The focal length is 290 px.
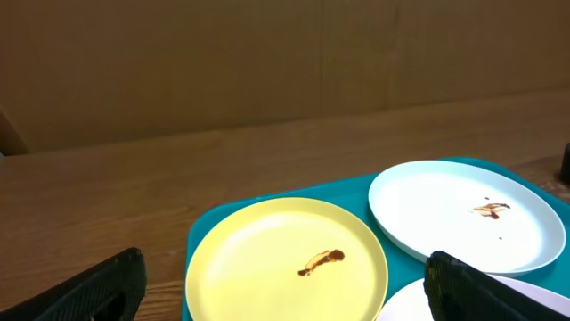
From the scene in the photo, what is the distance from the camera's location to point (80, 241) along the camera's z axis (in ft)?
1.162

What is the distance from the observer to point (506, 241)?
0.294 meters

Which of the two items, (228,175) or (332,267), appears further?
(228,175)

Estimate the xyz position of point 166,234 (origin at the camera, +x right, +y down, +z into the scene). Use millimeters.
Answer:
(-145, 89, 352)

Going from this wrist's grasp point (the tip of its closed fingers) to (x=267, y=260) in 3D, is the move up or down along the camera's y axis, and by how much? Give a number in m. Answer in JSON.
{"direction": "down", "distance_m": 0.068}

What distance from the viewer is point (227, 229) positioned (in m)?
0.322

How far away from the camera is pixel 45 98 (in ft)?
1.830

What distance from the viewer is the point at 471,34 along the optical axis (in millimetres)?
575

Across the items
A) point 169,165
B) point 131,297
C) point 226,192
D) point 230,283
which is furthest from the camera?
point 169,165

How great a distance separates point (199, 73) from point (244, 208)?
33.2 centimetres

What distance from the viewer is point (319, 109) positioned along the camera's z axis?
0.620 m

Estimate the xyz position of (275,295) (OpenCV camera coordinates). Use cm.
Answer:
(-0.9, 12.1, 26.1)

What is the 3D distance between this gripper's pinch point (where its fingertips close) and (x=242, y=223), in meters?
0.246

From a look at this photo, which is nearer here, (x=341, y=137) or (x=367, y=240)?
(x=367, y=240)

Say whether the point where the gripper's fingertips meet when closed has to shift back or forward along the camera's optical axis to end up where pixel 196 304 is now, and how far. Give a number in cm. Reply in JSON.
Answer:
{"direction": "forward", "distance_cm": 15.1}

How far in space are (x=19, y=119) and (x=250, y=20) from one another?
19.91 inches

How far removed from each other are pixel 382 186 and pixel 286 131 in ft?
0.846

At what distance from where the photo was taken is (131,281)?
0.087 metres

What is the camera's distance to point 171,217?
0.379 meters

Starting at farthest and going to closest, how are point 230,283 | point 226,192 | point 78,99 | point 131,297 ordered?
point 78,99
point 226,192
point 230,283
point 131,297

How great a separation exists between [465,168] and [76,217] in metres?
0.534

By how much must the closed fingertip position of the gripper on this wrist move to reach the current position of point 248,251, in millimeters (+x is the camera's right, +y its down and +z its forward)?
(-38, 62, 214)

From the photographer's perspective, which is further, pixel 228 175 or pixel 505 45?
pixel 505 45

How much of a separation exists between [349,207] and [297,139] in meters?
0.217

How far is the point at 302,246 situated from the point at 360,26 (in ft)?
1.419

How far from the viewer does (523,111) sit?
571 millimetres

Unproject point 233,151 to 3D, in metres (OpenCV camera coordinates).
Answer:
(-0.094, -0.019, 0.525)
